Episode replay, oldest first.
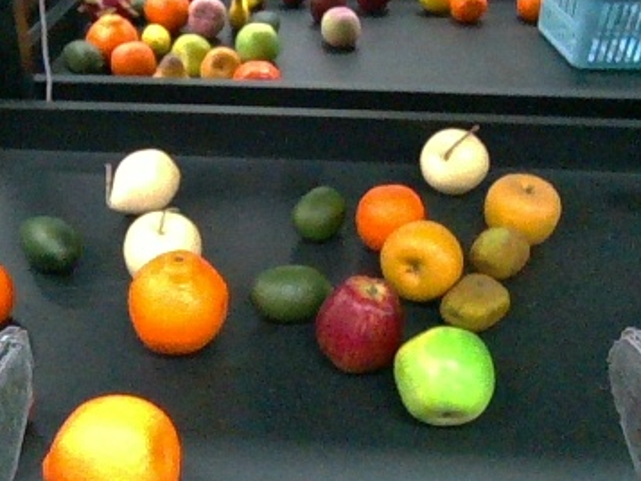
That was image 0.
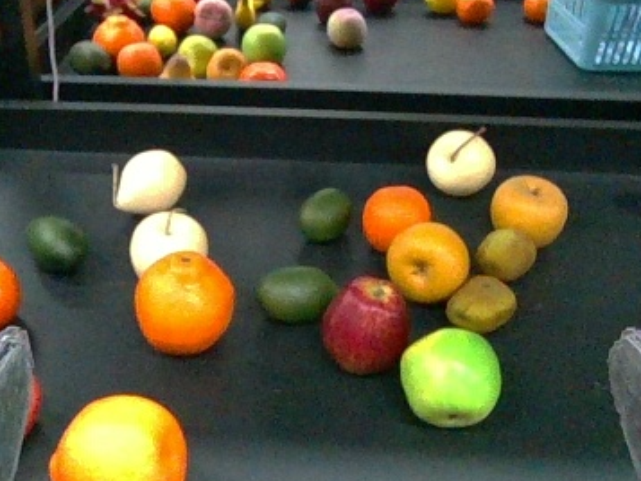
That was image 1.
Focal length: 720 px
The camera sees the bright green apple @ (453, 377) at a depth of 60.6 cm.
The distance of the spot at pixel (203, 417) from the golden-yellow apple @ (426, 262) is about 27.7 cm.
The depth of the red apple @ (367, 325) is 65.7 cm.
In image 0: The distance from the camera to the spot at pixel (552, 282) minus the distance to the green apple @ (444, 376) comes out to 22.0 cm.
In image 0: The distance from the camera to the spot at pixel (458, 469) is 60.8 cm.
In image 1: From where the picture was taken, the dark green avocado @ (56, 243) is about 75.9 cm away.
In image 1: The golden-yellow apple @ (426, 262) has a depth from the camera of 75.4 cm.
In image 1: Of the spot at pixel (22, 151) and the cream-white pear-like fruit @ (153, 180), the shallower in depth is the cream-white pear-like fruit @ (153, 180).
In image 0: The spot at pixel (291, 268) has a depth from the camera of 75.4 cm.
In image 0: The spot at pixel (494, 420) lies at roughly 65.3 cm from the camera.
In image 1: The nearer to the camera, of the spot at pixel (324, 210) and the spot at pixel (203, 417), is the spot at pixel (203, 417).
